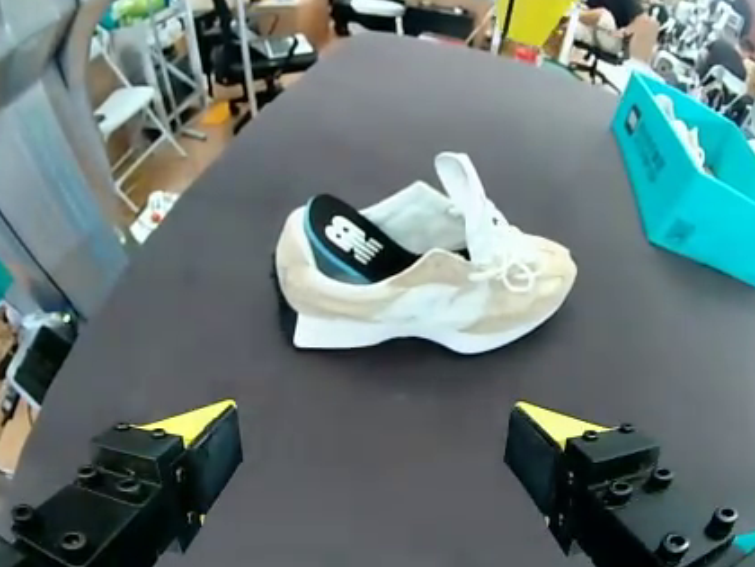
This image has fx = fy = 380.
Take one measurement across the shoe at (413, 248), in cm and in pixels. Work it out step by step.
Physical size ≈ 14.3 cm
Edge pixels: (395, 194), (448, 347)
Size in the image = √((448 − 395)² + (347 − 194)²) = 162 px
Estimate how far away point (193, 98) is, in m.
1.902
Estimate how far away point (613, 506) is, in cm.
5.4
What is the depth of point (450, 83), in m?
0.686
